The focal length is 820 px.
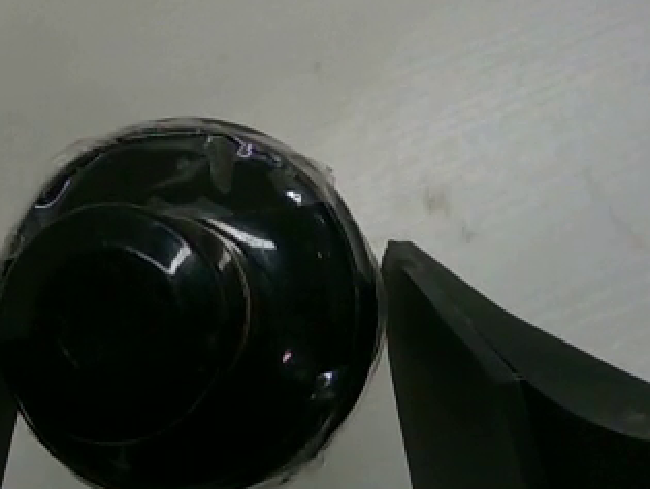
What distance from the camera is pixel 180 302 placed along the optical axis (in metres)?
0.10

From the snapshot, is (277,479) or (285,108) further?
(285,108)

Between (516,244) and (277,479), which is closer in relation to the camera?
(277,479)

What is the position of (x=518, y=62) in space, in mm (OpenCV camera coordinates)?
(55, -53, 237)

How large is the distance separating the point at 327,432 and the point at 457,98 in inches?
5.66

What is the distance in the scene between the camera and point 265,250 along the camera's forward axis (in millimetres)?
111

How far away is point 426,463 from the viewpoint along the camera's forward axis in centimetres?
12.0

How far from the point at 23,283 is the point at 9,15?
17.7cm

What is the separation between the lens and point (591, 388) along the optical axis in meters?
0.09

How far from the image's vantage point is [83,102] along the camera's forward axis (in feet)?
0.78

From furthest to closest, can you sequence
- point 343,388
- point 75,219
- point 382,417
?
point 382,417 > point 343,388 > point 75,219

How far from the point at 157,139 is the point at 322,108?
12.4 cm

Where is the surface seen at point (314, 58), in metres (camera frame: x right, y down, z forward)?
(-0.003, -0.055, 0.238)

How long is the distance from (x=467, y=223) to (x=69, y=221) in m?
0.15

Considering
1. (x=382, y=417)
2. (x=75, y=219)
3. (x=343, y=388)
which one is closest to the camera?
(x=75, y=219)

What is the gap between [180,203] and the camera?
0.364 feet

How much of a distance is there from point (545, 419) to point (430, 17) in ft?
0.60

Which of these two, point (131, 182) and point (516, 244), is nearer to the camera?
point (131, 182)

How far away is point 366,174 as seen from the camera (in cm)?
23.4

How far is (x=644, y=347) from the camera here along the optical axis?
227 mm

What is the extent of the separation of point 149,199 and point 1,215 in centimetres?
14.2

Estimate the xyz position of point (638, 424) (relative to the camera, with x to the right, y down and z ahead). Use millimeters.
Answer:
(26, 15, 72)

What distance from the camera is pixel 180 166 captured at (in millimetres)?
113
